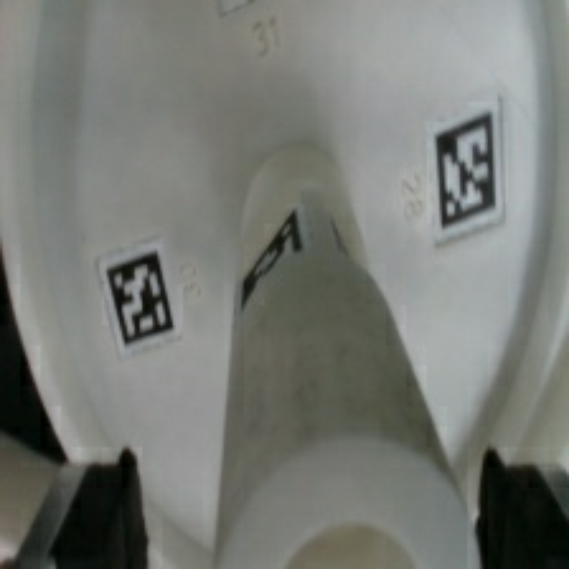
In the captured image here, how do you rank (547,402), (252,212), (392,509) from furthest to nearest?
(547,402)
(252,212)
(392,509)

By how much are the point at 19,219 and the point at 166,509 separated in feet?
0.293

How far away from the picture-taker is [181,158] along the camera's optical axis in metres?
0.146

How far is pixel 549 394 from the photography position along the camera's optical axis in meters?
0.156

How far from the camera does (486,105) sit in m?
0.144

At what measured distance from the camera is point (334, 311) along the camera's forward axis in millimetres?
75

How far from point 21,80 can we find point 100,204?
0.033m

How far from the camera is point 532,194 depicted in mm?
152

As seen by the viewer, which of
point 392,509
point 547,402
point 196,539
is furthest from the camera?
point 196,539

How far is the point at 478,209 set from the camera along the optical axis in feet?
0.502

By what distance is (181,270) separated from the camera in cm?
15.5

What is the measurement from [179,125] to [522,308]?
0.139 metres

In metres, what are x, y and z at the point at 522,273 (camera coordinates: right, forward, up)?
(0.092, 0.159, 0.002)

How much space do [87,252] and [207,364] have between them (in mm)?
51

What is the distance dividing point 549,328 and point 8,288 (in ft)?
0.686

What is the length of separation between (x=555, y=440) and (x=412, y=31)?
0.335ft

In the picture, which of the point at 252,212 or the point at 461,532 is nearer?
the point at 461,532

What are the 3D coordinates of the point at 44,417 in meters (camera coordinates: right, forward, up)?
(-0.103, 0.170, -0.033)

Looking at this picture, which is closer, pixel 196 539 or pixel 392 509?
pixel 392 509

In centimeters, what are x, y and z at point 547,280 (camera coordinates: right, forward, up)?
(10.0, 15.6, 0.0)

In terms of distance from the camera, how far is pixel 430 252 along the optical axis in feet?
0.514

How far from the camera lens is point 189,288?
0.157 metres
